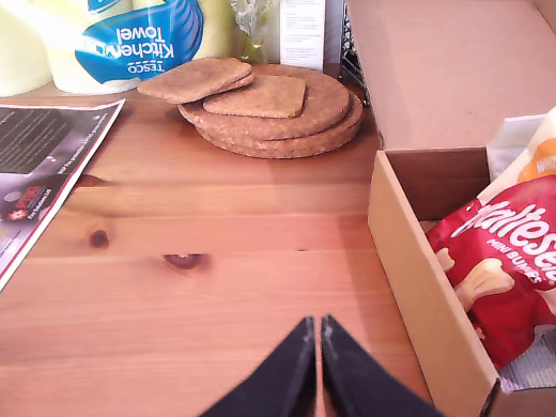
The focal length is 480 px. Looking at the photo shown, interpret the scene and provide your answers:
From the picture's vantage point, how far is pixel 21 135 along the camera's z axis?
47.3 centimetres

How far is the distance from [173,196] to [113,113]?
0.17m

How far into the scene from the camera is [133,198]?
0.40 m

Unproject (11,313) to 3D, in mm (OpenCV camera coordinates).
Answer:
(-159, 63, 296)

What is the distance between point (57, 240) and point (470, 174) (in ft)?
0.99

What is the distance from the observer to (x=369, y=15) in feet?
1.42

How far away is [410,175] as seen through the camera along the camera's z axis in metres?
0.35

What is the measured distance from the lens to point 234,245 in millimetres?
347

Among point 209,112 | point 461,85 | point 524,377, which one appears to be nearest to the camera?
point 524,377

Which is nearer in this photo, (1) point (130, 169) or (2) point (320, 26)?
(1) point (130, 169)

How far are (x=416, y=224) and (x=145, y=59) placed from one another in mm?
407

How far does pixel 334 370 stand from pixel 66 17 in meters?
0.55

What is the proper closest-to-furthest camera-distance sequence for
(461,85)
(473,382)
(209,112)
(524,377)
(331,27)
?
1. (473,382)
2. (524,377)
3. (461,85)
4. (209,112)
5. (331,27)

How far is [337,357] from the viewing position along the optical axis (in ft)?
0.34

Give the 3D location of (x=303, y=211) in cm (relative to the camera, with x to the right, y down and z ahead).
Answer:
(2.0, 0.2, 38.2)

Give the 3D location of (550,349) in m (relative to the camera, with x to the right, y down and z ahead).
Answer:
(0.154, 0.079, 0.265)

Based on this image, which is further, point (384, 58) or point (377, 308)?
point (384, 58)

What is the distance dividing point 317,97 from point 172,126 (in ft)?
0.49

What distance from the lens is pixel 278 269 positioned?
1.069 ft

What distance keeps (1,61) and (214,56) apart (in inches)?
9.02

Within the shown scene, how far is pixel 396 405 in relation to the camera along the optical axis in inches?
3.22

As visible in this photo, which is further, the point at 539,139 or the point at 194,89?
the point at 194,89

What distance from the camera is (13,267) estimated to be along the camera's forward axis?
327 mm
